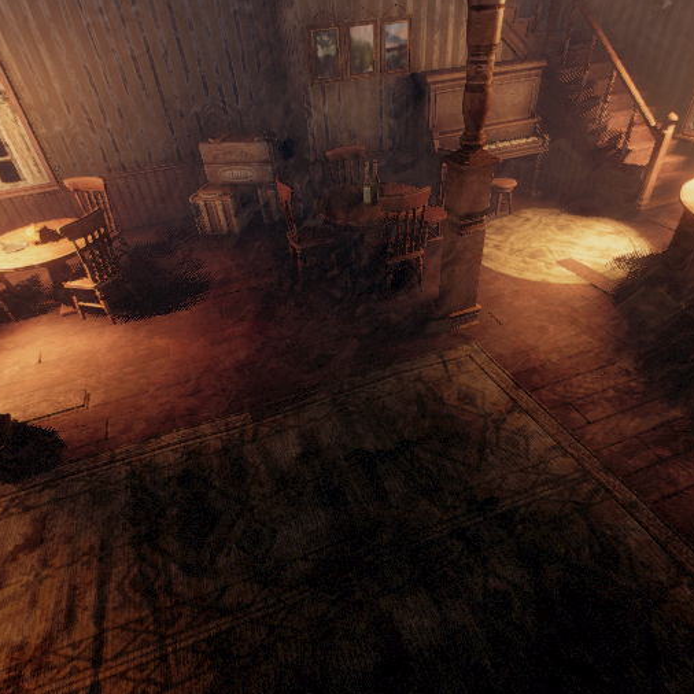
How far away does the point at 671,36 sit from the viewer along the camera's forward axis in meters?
6.67

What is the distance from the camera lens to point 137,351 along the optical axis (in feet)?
15.6

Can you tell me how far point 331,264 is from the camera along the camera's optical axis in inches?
239

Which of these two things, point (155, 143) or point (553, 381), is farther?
point (155, 143)

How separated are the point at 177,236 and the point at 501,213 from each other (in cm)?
520

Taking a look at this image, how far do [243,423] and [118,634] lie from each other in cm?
169

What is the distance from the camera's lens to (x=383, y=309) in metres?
5.08

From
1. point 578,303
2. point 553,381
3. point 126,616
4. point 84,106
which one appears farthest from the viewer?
point 84,106

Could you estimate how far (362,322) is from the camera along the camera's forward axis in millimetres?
4886

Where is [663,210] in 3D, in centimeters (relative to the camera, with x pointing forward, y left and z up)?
(646, -461, 197)

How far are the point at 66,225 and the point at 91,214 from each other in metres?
0.29

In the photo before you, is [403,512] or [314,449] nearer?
[403,512]

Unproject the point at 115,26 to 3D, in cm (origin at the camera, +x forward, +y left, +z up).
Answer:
(634, 319, 441)

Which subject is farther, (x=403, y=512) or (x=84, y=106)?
(x=84, y=106)

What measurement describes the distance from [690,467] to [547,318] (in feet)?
6.53

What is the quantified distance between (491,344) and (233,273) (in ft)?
11.7

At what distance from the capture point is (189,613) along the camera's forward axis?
2.52 meters

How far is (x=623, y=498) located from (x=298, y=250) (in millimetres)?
4169

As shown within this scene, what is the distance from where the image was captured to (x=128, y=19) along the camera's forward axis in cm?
635

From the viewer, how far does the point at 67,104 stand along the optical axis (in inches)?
260

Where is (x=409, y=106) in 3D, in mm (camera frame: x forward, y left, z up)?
(7021, -973, 3719)

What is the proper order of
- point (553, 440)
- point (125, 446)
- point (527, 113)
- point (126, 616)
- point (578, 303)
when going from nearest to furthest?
point (126, 616) → point (553, 440) → point (125, 446) → point (578, 303) → point (527, 113)

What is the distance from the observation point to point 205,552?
111 inches
